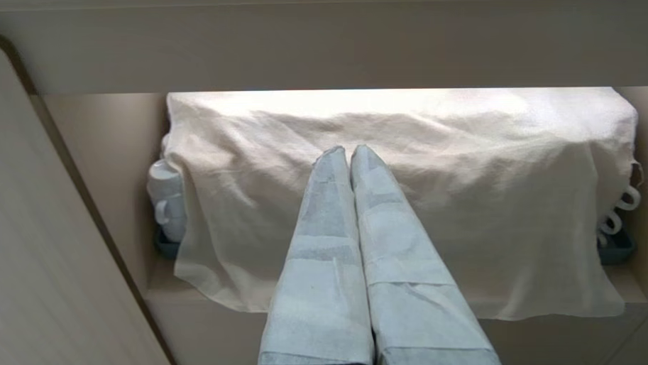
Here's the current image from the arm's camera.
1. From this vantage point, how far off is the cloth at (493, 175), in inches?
27.4 in
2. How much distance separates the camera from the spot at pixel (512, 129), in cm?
71.7 cm
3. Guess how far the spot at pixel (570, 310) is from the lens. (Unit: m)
0.734 m
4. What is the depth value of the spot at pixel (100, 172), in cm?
60.2 cm
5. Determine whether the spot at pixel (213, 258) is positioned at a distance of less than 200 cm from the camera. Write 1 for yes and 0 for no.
1
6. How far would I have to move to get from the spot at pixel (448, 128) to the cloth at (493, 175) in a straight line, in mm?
103 mm
